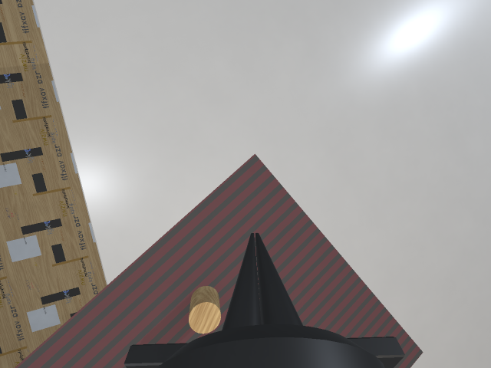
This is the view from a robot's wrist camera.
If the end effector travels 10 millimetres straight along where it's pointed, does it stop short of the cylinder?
Yes.
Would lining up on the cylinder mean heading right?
No.
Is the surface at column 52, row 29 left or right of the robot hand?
Left.
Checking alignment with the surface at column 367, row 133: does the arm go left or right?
Right.
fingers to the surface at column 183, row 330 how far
217 millimetres.
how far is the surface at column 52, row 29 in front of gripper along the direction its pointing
200 millimetres.
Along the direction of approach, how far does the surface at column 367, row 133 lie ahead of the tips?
202 millimetres.
